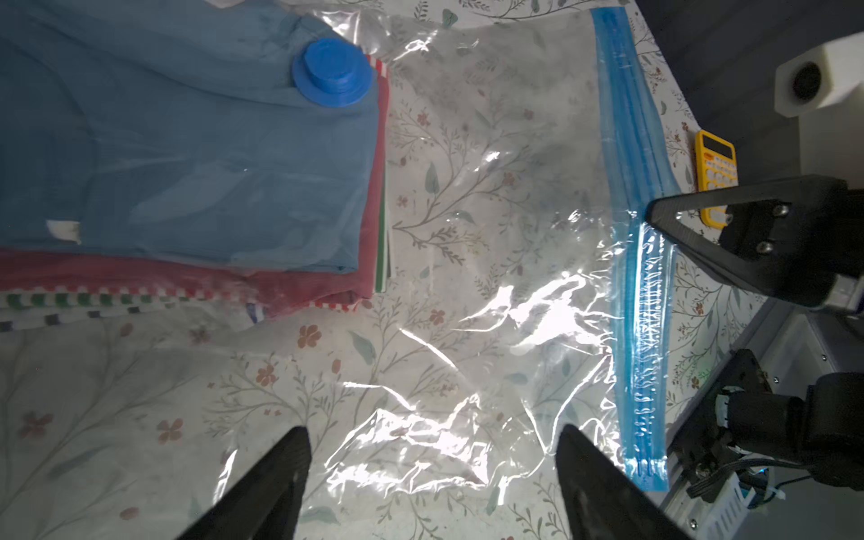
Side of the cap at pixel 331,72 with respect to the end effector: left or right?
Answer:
Left.
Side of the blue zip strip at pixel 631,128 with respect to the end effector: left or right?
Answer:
Right.
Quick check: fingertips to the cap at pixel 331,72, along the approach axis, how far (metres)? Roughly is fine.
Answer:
Around 0.17 metres.
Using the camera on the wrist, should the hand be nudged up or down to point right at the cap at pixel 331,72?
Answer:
Up.
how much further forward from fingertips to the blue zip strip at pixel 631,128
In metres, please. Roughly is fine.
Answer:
Around 0.17 metres.
